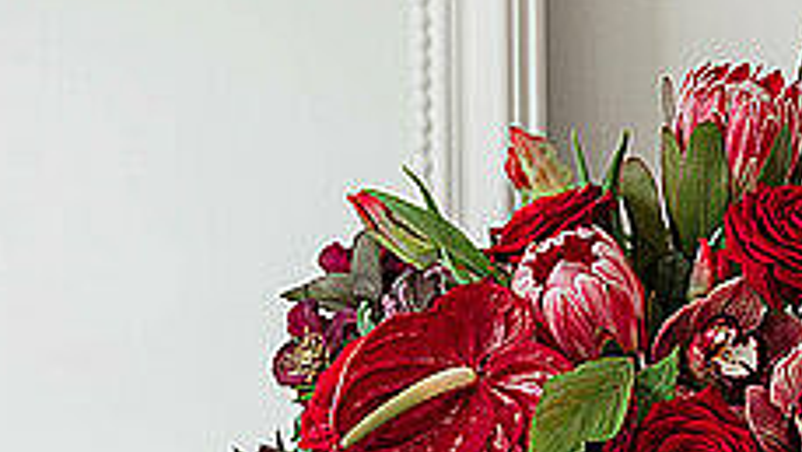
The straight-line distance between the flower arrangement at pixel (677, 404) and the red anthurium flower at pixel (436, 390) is 0.3 ft.
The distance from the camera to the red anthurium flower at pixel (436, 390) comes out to 5.4 ft.
